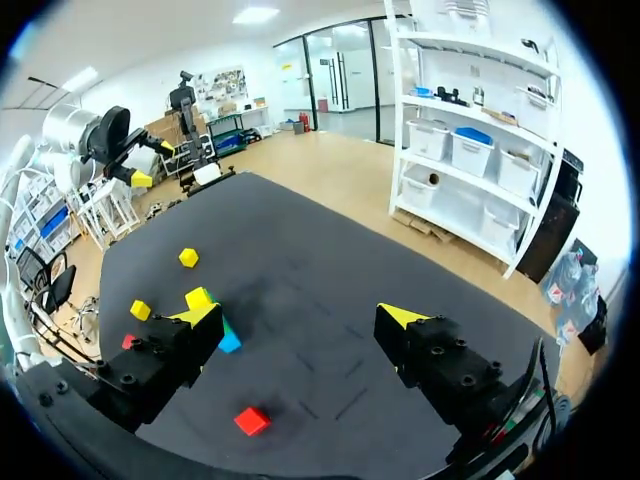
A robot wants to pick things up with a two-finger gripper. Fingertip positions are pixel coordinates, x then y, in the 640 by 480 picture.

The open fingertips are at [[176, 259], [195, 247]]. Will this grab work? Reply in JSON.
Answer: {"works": false, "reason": "misses"}

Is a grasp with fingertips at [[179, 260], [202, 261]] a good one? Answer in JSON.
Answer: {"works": true}

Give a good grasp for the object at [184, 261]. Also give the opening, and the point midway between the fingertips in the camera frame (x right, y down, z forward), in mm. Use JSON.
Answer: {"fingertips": [[180, 268], [201, 254]], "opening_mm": 61, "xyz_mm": [-269, 65, 438]}

